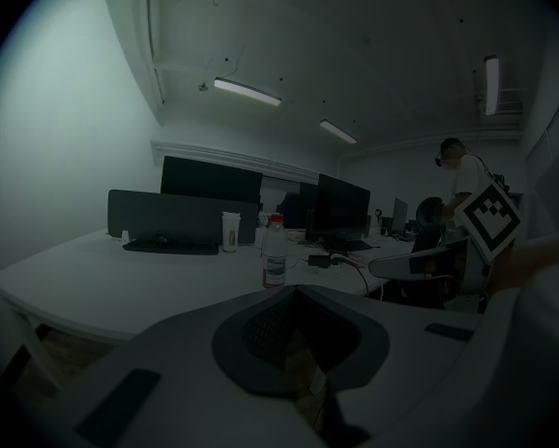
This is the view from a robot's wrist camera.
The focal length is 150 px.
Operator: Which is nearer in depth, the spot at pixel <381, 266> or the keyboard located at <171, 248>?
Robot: spot at pixel <381, 266>
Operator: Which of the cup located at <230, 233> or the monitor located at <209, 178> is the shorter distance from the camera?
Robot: cup
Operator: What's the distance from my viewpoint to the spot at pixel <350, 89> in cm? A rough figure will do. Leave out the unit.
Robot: 189
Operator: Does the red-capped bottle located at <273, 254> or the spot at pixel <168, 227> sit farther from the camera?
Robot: spot at pixel <168, 227>
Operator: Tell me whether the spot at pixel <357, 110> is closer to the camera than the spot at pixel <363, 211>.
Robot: no
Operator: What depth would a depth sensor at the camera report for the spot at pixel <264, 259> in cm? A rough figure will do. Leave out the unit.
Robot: 36
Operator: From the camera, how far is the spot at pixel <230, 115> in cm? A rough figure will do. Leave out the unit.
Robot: 268
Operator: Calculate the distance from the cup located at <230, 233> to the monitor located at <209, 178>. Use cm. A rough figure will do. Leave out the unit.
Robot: 38
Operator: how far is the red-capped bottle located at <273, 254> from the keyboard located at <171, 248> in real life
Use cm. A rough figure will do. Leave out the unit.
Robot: 51
